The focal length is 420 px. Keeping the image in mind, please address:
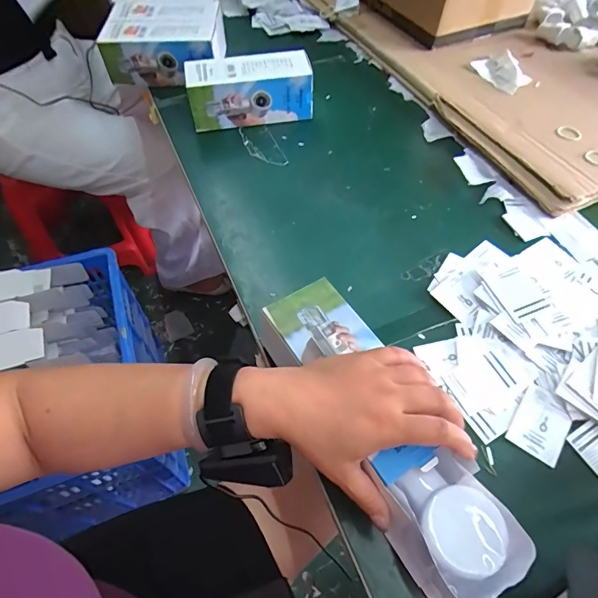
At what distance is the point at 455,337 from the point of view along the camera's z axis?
0.436m

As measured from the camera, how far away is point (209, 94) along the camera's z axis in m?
0.587

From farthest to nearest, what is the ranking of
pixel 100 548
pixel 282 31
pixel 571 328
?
pixel 282 31
pixel 100 548
pixel 571 328

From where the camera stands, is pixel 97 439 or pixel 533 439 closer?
pixel 97 439

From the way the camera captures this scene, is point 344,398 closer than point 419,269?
Yes

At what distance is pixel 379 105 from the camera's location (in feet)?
2.231

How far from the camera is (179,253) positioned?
1.126 meters

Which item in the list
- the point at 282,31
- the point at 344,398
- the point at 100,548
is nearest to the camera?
the point at 344,398

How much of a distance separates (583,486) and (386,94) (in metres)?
0.609

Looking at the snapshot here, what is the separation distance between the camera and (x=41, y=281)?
32.40 inches

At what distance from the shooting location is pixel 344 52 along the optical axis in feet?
2.525

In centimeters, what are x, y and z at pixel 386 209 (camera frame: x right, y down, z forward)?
(11.4, -11.7, 54.3)

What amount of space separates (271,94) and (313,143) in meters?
0.090

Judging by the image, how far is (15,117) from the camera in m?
0.852

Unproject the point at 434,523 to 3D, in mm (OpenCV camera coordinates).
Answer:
(94, 156, 289)

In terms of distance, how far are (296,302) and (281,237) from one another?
0.160 m

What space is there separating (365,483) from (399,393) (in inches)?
2.79

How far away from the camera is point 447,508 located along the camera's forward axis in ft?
0.962

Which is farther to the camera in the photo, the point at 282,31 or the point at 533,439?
the point at 282,31

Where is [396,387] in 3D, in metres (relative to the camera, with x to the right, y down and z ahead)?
(0.073, 0.066, 0.311)

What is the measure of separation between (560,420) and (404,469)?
18.5 cm

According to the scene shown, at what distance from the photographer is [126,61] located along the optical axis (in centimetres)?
65.6

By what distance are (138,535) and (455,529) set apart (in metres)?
0.374
